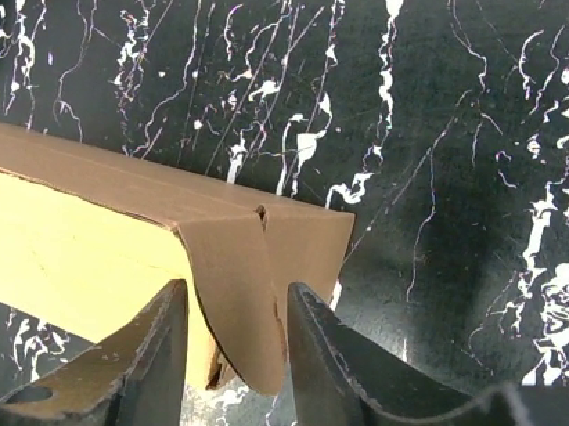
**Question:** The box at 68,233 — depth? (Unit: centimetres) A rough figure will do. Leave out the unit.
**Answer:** 18

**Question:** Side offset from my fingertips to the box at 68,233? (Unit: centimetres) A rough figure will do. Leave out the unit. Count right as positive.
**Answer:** -6

